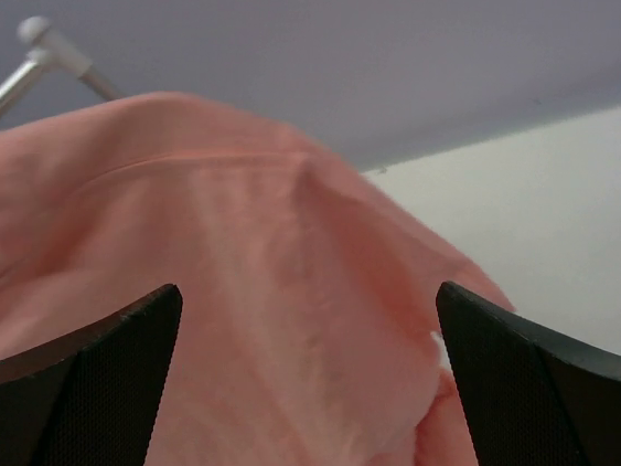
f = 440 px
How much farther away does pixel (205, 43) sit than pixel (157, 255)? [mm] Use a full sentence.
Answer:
The depth offset of pixel (205, 43) relative to pixel (157, 255) is 351 mm.
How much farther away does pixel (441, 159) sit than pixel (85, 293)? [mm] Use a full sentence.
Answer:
The depth offset of pixel (441, 159) relative to pixel (85, 293) is 386 mm.
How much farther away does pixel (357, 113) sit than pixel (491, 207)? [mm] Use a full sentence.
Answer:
The depth offset of pixel (357, 113) relative to pixel (491, 207) is 110 mm.
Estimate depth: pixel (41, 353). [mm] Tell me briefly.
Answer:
Pixel (41, 353) is at a depth of 88 mm.
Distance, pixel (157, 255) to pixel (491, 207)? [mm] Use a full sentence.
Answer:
The vector from pixel (157, 255) to pixel (491, 207) has a length of 425 mm.
